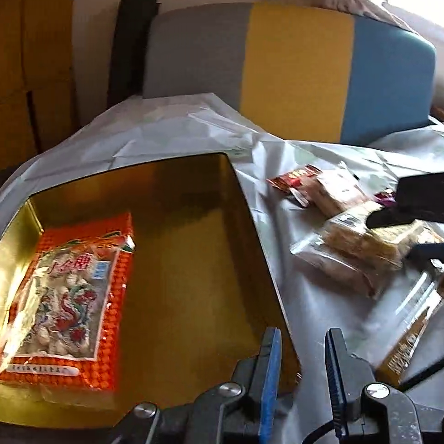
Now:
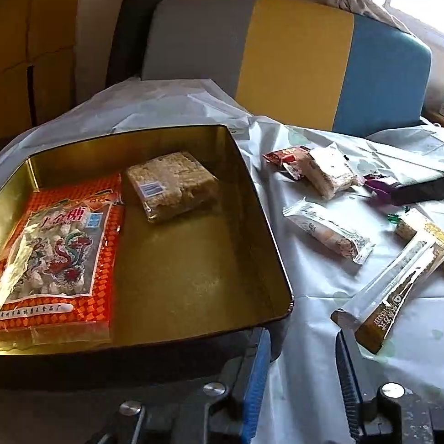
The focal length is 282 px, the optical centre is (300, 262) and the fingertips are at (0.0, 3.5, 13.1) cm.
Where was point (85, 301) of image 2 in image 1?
[90, 366]
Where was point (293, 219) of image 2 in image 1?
[300, 256]
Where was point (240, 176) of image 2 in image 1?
[244, 215]
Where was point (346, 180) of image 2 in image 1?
[357, 204]
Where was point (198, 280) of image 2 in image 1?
[204, 336]
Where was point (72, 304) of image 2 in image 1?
[77, 368]
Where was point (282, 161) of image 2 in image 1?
[289, 186]
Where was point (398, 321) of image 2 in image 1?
[413, 361]
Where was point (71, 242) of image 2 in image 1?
[77, 296]
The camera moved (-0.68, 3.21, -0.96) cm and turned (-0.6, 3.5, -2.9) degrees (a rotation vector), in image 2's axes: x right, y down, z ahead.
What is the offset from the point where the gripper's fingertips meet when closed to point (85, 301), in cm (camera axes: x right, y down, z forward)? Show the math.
Match in image 1: (90, 366)
Lens distortion: too large to triangulate
Depth ≈ 15.4 cm
Right of the camera ≈ -15.2 cm
Down from the camera ≈ 2.7 cm
Offset = (right, down, depth) − fingertips = (-15.2, 2.7, 15.4) − (0.0, 3.5, 13.1) = (-15.2, -0.8, 2.3) cm
Would closing now pinch that exact spot? no
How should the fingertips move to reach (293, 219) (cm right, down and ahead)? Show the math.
Match in image 1: (300, 256)
Lens distortion: small
Corrected for the turn = (300, 256) rotated by (0.6, -3.5, 2.9) degrees = (283, 253)
Shift in y = 253 − 219 = 34 px
Pixels from centre = 253 − 262 = -9 px
Depth = (focal length × move down − pixels from centre × move ahead) ÷ shift = (282 × 3.21 − (-9) × (-0.96)) ÷ 34 = (905.22 − 8.64) ÷ 34 = 896.58 ÷ 34 = 26.4 cm
Right of the camera = (x − centre x) × depth ÷ focal length = (293 − 300) × 26.4 ÷ 282 = -0.7 cm
Down from the camera = (y − centre y) × depth ÷ focal length = (219 − 262) × 26.4 ÷ 282 = -4.0 cm
Offset = (right, down, depth) − fingertips = (-0.7, -4.0, 26.4) − (0.0, 3.5, 13.1) = (-0.7, -7.5, 13.3) cm
Would closing now pinch that exact spot? no
